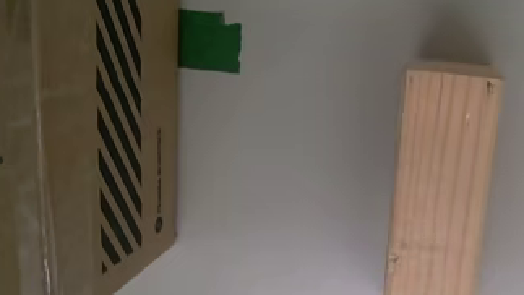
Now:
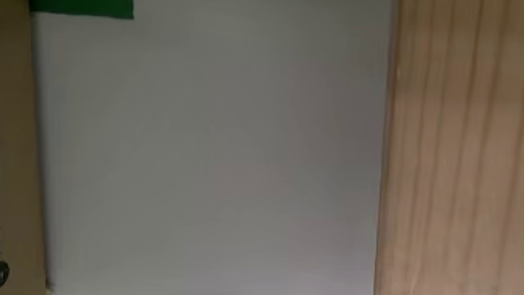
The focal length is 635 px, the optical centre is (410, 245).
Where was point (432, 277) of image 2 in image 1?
[419, 214]
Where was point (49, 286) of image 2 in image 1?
[176, 235]
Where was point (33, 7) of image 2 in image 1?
[179, 65]
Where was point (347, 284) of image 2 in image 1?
[365, 231]
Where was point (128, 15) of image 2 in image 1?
[237, 71]
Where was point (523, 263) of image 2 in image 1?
[462, 206]
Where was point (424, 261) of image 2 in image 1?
[415, 206]
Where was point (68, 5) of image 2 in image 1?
[201, 64]
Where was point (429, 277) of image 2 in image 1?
[417, 214]
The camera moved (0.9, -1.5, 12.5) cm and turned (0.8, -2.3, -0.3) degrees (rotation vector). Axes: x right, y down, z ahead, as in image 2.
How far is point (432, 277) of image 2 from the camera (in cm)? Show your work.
Match in image 1: (419, 214)
Lens distortion: small
Without the rotation = (419, 214) rotated by (-0.8, 2.3, 0.3) degrees = (445, 223)
Shift in y = 223 − 277 = -54 px
Pixels from centre = 223 − 245 = -22 px
Depth = (focal length × move down − pixels from centre × move ahead) ÷ shift = (635 × (-1.5) − (-22) × 12.5) ÷ (-54) = (-952.5 − (-275)) ÷ (-54) = -677.5 ÷ (-54) = 12.5 cm
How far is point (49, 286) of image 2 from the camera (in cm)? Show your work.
Match in image 1: (176, 235)
Lens distortion: too large to triangulate
Depth by eye ≈ 20.1 cm
